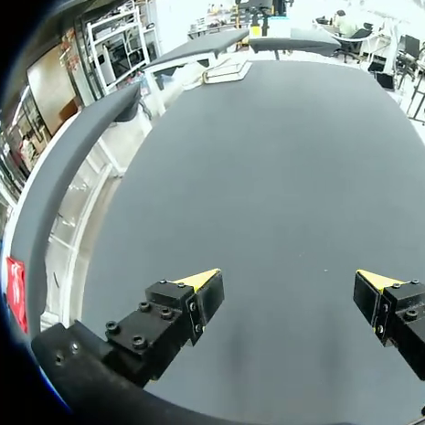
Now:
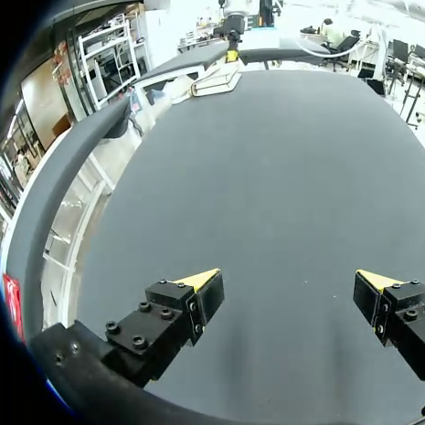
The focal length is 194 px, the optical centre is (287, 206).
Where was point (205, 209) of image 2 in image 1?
[215, 191]
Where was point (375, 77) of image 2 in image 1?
[385, 71]
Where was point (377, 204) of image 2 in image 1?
[374, 194]
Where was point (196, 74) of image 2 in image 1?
[206, 61]
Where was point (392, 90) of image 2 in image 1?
[402, 85]
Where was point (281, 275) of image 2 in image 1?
[281, 253]
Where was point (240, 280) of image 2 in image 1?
[245, 255]
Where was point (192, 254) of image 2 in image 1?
[202, 231]
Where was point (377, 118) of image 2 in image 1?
[382, 113]
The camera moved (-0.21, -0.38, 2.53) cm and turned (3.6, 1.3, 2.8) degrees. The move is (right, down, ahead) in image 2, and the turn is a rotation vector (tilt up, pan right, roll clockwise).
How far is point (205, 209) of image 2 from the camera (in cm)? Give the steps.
Match in image 1: (215, 191)
Lens distortion: too large to triangulate
Depth by eye ≈ 25.7 cm
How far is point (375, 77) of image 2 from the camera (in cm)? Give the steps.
Match in image 1: (385, 71)
Lens distortion: too large to triangulate
Depth by eye ≈ 156.5 cm
